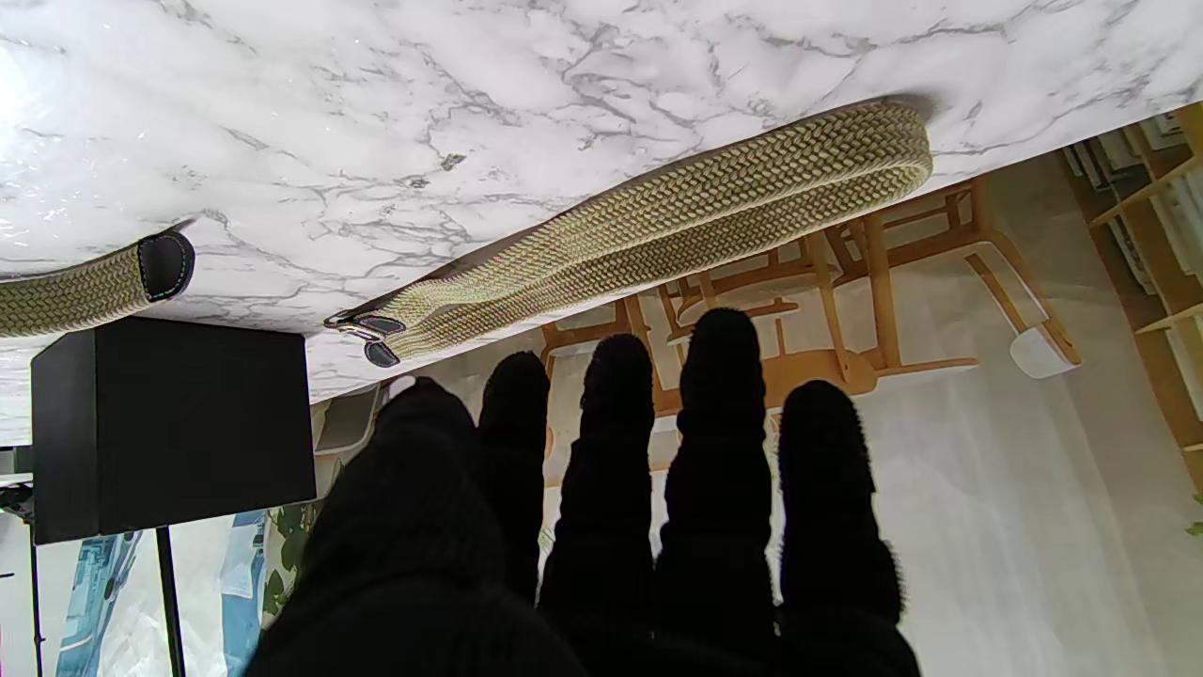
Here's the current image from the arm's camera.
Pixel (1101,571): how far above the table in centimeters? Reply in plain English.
It's 32.1 centimetres up.

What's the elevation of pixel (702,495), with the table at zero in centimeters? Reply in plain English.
It's 15.5 centimetres up.

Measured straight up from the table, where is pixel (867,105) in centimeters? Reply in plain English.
Its height is 0.0 centimetres.

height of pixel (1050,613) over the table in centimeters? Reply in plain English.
It's 35.2 centimetres up.

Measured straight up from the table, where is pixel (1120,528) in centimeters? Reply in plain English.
Its height is 28.8 centimetres.

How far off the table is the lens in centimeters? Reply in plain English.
It's 14.1 centimetres up.

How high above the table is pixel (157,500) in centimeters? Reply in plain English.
It's 12.8 centimetres up.

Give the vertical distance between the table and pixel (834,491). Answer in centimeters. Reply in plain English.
Its height is 15.8 centimetres.

